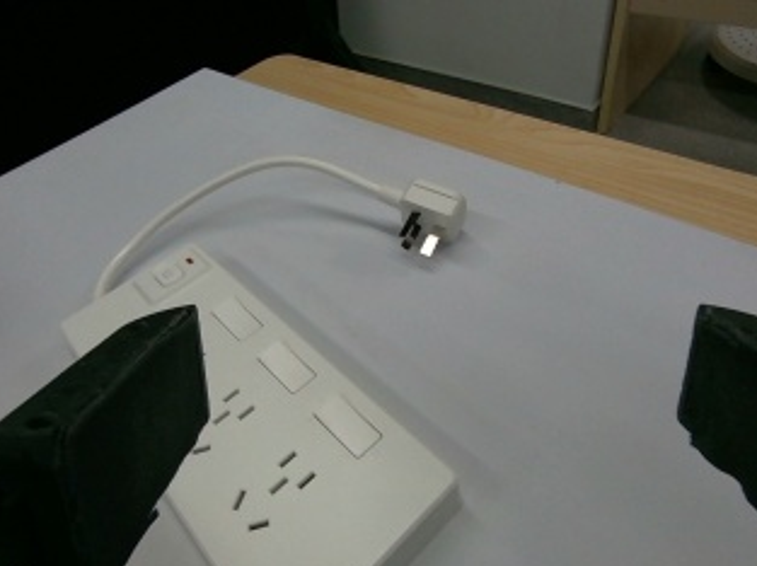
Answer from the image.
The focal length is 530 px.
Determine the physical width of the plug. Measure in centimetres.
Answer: 3.4
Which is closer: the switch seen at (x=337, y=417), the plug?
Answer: switch
